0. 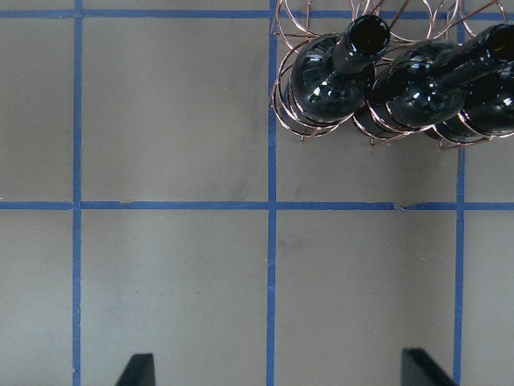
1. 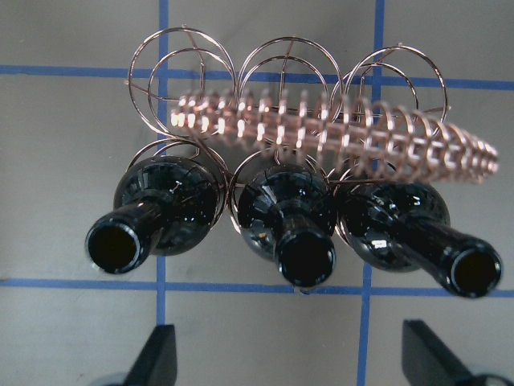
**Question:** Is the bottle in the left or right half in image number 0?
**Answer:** right

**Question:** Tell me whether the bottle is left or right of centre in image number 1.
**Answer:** left

